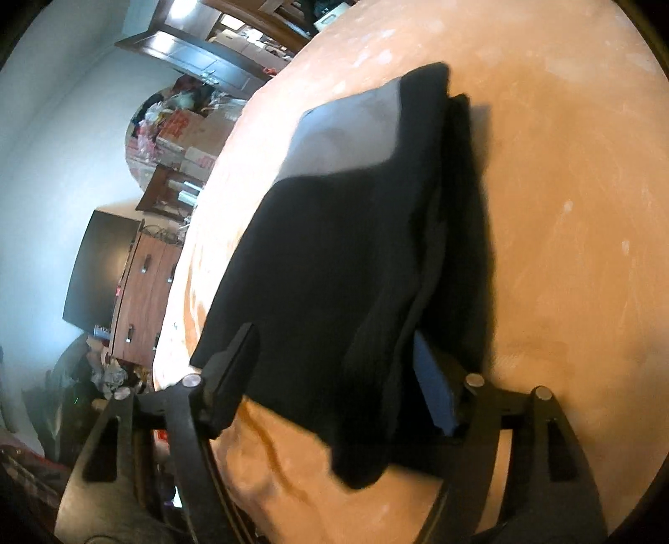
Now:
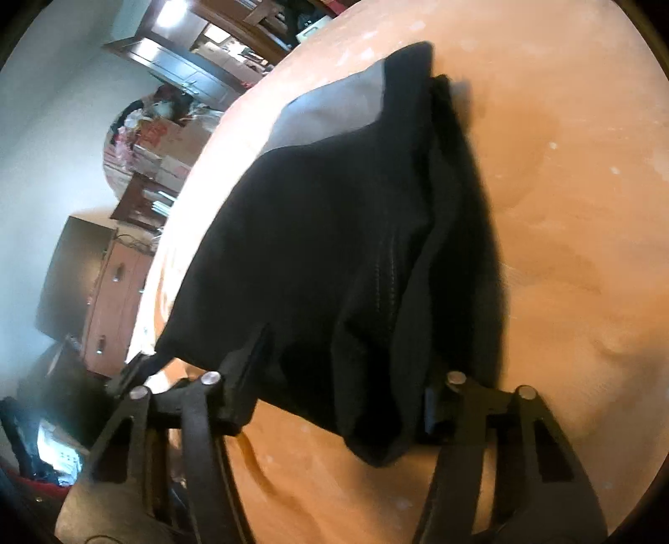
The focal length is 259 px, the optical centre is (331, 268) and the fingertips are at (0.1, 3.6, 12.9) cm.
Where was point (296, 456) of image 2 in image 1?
[310, 459]
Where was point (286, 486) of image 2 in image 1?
[300, 484]
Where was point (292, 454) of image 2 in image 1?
[307, 458]
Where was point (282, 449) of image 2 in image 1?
[299, 453]
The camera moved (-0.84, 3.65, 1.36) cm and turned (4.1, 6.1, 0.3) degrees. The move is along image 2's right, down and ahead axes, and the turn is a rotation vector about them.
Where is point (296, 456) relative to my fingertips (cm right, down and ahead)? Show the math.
In image 1: (310, 459)
Lens distortion: too large to triangulate
Depth ≈ 11.7 cm
Right of the camera ≈ -2.0 cm
Down from the camera ≈ 10.6 cm
From the fingertips = (right, down, depth) - fingertips = (-2.0, 10.6, 11.7) - (0.1, 3.6, 12.9) = (-2.1, 7.0, -1.2) cm
Between the fingers? no
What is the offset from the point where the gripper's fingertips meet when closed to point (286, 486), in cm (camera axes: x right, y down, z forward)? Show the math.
In image 1: (300, 484)
Lens distortion: too large to triangulate
Depth ≈ 11.0 cm
Right of the camera ≈ -2.6 cm
Down from the camera ≈ 12.8 cm
From the fingertips = (right, down, depth) - fingertips = (-2.6, 12.8, 11.0) - (0.1, 3.6, 12.9) = (-2.7, 9.2, -1.9) cm
Between the fingers? no
